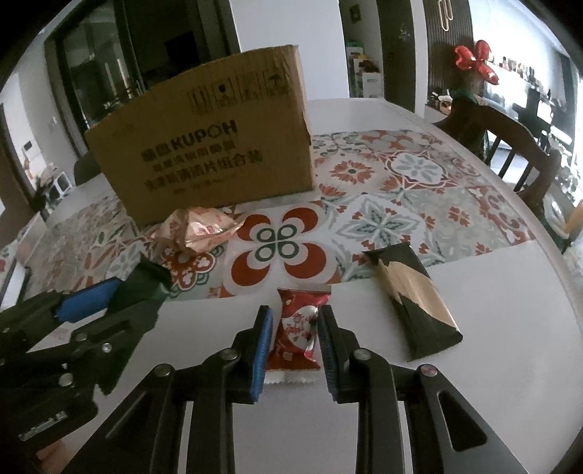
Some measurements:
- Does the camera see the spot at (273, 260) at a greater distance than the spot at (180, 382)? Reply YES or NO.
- YES.
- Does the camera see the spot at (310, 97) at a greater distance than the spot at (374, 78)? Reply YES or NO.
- NO.
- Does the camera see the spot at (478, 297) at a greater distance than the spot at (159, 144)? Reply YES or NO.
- NO.
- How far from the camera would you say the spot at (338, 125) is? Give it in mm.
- 363 millimeters.
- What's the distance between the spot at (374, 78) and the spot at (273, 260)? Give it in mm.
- 3569 millimeters.
